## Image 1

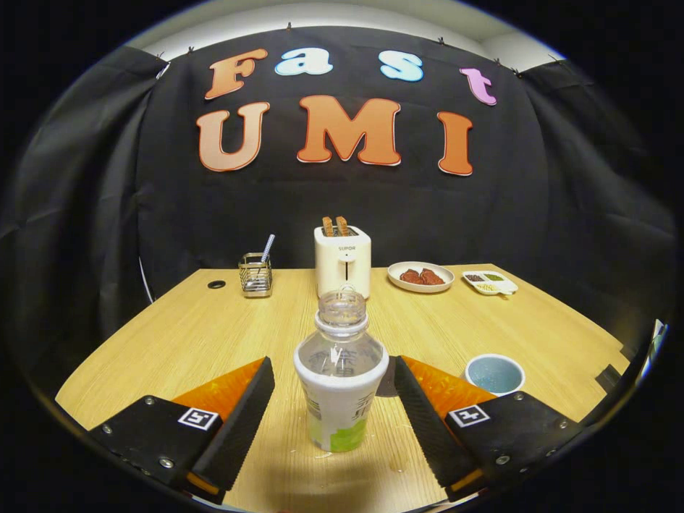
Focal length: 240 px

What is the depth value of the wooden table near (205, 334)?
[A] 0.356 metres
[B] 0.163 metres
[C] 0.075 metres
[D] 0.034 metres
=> [A]
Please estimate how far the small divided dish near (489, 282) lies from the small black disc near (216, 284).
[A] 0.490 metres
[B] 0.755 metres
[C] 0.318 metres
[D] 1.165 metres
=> [B]
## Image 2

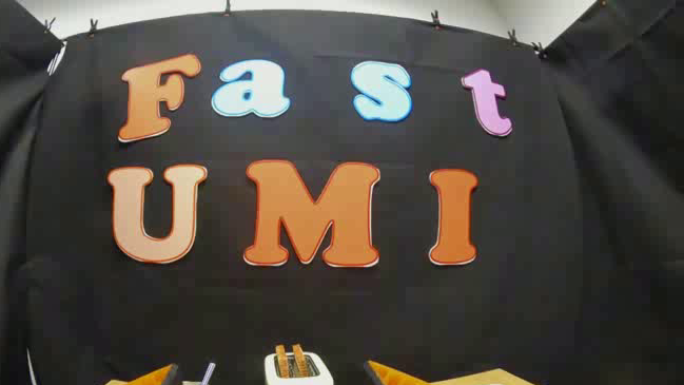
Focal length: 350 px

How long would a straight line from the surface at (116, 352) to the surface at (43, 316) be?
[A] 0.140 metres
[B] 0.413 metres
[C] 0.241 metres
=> [C]
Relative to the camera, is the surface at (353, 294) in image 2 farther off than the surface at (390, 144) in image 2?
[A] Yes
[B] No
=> [B]
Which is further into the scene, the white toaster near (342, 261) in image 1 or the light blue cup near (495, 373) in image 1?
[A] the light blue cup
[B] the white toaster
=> [B]
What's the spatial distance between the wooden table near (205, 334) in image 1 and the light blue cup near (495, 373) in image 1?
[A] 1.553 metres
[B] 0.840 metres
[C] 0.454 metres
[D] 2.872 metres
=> [C]
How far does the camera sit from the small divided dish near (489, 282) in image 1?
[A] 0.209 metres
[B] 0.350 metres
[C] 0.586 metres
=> [C]
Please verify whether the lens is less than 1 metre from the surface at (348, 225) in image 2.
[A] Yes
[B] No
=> [A]
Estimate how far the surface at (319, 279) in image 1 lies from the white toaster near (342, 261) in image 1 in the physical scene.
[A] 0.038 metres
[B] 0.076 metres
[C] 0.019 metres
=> [B]
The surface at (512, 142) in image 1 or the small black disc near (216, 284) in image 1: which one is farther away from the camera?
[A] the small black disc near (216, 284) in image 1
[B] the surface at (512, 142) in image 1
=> [B]
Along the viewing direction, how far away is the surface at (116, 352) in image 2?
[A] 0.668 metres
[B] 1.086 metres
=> [A]
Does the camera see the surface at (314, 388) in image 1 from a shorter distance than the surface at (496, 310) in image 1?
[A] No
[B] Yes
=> [B]
